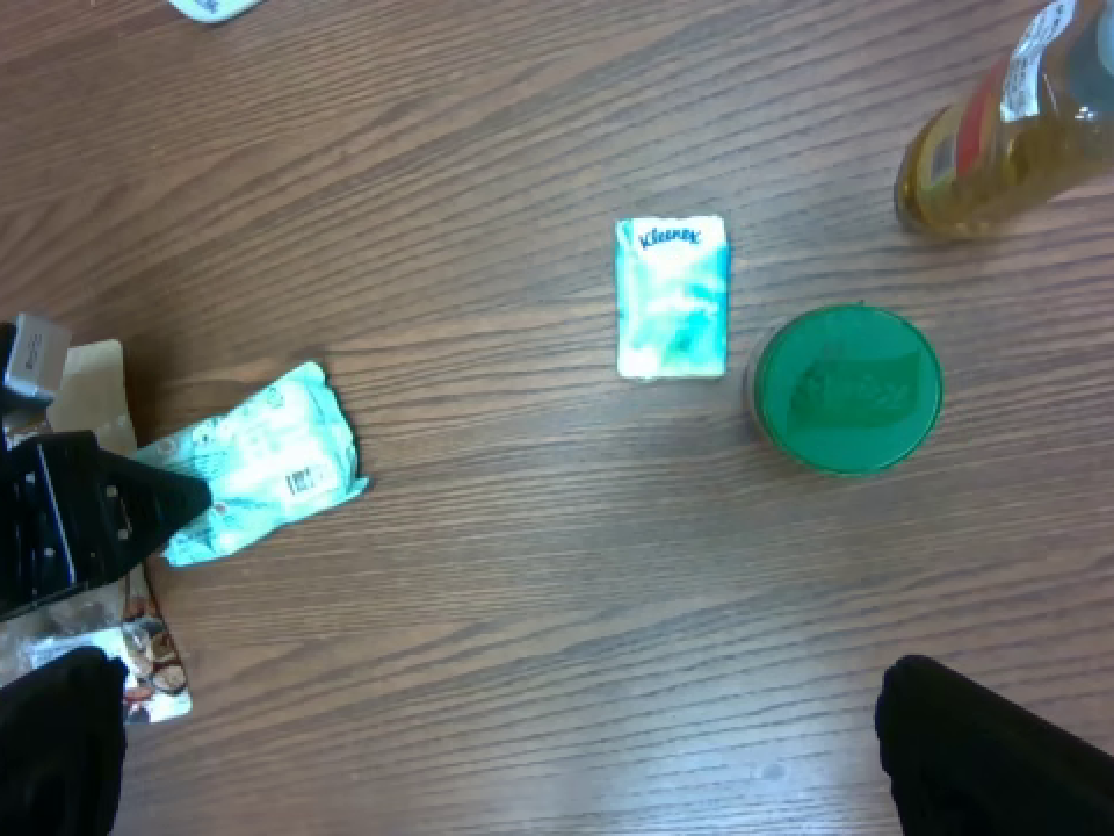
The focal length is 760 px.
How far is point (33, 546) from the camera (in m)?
0.313
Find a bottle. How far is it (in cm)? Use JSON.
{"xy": [1013, 128], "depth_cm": 23.5}
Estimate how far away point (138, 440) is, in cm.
45.0
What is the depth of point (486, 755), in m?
0.414
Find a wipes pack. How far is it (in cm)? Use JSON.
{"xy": [261, 465], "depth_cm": 40.6}
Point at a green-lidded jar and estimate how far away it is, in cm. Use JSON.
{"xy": [845, 388], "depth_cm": 28.3}
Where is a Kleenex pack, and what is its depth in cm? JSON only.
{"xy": [669, 296], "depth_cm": 35.0}
